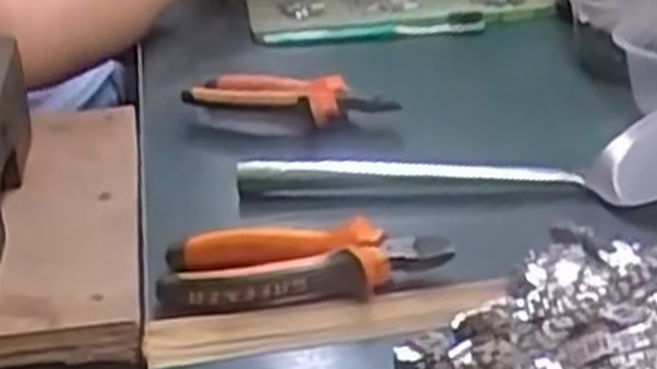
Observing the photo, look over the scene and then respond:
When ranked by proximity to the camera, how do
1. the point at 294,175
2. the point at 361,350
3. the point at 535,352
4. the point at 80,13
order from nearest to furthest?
the point at 535,352
the point at 361,350
the point at 294,175
the point at 80,13

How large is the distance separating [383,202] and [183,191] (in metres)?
0.229

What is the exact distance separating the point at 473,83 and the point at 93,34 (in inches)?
18.97

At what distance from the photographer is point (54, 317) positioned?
0.605 m

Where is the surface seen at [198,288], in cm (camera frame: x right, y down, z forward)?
(-6.8, 5.4, 57.5)

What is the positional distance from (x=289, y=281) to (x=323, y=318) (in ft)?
0.085

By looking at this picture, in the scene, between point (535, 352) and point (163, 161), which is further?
point (163, 161)

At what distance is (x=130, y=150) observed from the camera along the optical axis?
2.568 ft

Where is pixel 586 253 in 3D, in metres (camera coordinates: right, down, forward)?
(0.135, 0.036, 0.584)

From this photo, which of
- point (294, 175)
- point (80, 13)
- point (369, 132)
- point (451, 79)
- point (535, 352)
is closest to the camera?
point (535, 352)

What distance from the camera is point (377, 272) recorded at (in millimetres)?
584

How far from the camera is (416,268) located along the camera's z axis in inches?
22.95

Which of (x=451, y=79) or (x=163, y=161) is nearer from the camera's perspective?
(x=163, y=161)

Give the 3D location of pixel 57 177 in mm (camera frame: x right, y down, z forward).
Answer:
(-198, -5, 798)

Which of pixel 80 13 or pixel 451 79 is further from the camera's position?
pixel 80 13

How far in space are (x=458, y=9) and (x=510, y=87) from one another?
0.089 m

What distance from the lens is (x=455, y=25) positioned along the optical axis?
1016 mm

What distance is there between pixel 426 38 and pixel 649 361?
0.603 m

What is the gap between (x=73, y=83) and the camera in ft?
3.781

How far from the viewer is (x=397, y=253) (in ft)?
1.923

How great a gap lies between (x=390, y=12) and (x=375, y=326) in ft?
1.685

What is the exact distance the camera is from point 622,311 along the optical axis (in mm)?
492

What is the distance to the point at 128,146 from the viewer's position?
783 millimetres
